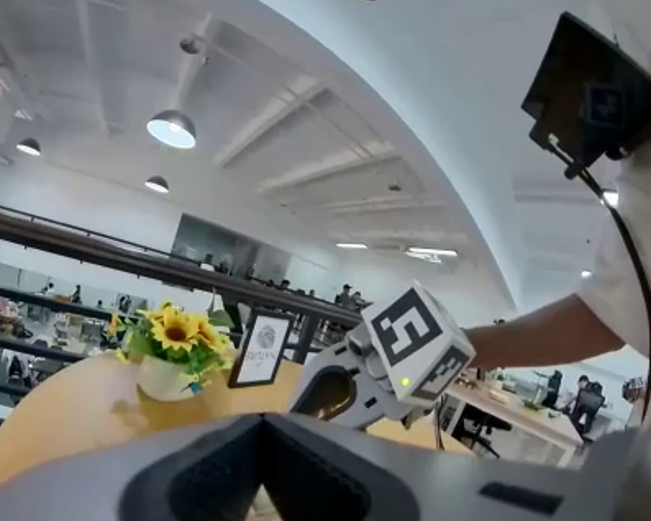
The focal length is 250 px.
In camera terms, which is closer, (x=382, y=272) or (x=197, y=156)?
(x=197, y=156)

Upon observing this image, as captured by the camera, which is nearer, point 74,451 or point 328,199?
point 74,451

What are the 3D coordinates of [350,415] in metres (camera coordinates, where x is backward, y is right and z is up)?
(-0.210, 0.029, -0.144)

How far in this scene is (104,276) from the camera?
3863 millimetres

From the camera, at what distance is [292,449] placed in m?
0.075

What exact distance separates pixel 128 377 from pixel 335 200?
17.750ft

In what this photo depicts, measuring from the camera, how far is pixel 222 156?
4.909 m

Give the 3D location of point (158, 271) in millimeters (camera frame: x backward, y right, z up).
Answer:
(-675, -532, -22)

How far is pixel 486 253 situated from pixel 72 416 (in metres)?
3.525

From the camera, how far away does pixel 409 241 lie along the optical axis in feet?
19.203

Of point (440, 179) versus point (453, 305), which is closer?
point (440, 179)

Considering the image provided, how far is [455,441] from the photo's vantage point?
1.964 ft

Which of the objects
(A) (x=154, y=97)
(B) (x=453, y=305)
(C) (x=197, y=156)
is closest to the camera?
(A) (x=154, y=97)

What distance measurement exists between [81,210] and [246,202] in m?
3.944

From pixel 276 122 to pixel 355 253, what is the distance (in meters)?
4.137

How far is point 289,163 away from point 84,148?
14.631 feet

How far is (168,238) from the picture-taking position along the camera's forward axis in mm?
5061

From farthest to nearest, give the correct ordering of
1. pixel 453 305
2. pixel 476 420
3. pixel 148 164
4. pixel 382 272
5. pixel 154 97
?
pixel 382 272 > pixel 453 305 > pixel 148 164 > pixel 154 97 > pixel 476 420

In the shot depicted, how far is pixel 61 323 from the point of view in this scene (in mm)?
2649

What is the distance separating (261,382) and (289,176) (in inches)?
197.50

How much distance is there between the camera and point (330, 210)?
5811 millimetres

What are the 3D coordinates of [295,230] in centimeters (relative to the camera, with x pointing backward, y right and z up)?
(-660.7, -76.4, 81.7)

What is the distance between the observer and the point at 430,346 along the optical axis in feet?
0.605
